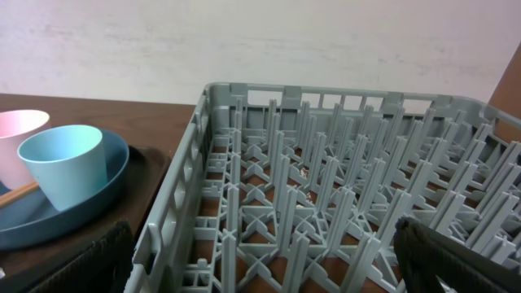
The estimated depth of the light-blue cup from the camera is 27.1cm.
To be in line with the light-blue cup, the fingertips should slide 18.9cm to the left.
